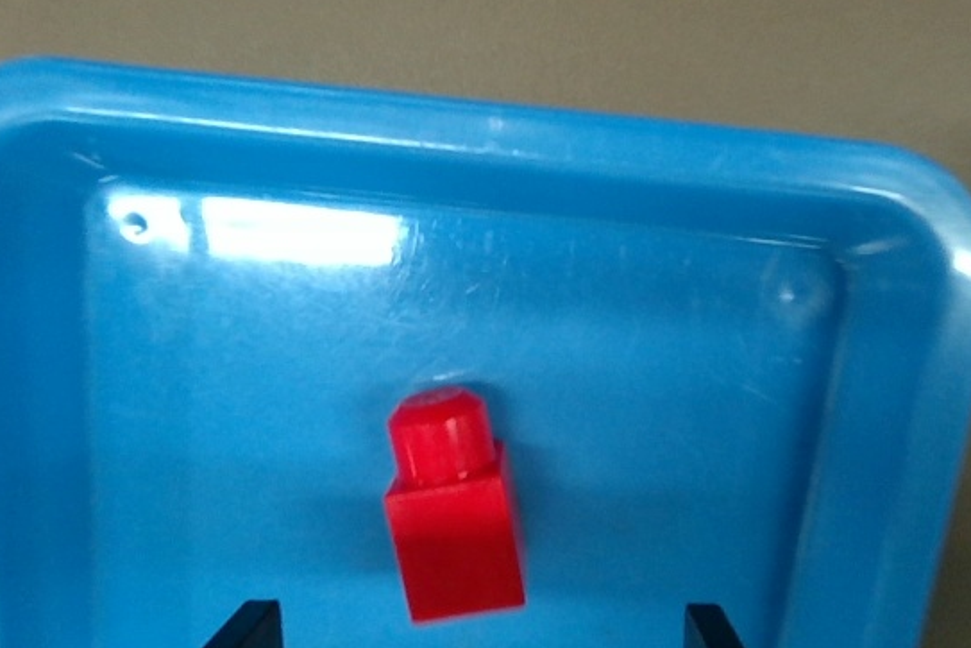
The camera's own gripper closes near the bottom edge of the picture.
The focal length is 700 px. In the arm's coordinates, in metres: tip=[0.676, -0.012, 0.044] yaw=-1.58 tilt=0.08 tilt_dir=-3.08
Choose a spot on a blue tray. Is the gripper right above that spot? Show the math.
Blue tray: at (721, 330)
Going straight down, the gripper lands at: (486, 603)
Offset right in the image ≈ 0.067 m
Offset up in the image ≈ 0.070 m
Image right, in the arm's axes = (cos(yaw), sin(yaw)) = (cos(-1.58), sin(-1.58)) = (-0.009, -1.000)
Image up, in the arm's axes = (-sin(yaw), cos(yaw)) = (1.000, -0.009)
Move = offset right × image right + offset up × image up = 0.067 × (-0.009, -1.000) + 0.070 × (1.000, -0.009) = (0.069, -0.068) m
Goal = tip + move = (0.676, -0.012) + (0.069, -0.068) = (0.745, -0.080) m
Distance to move = √(0.069² + (-0.068)²) = 0.097 m
Lined up (within 0.02 m)? 0.097 ≥ 0.02, so no
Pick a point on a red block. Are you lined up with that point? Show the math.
Red block: at (451, 511)
Going straight down, the gripper lands at: (486, 603)
Offset right in the image ≈ -0.009 m
Offset up in the image ≈ 0.027 m
Image right, in the arm's axes = (cos(yaw), sin(yaw)) = (cos(-1.58), sin(-1.58)) = (-0.009, -1.000)
Image up, in the arm's axes = (-sin(yaw), cos(yaw)) = (1.000, -0.009)
Move = offset right × image right + offset up × image up = -0.009 × (-0.009, -1.000) + 0.027 × (1.000, -0.009) = (0.027, 0.009) m
Goal = tip + move = (0.676, -0.012) + (0.027, 0.009) = (0.703, -0.003) m
Distance to move = √(0.027² + 0.009²) = 0.028 m
Lined up (within 0.02 m)? 0.028 ≥ 0.02, so no
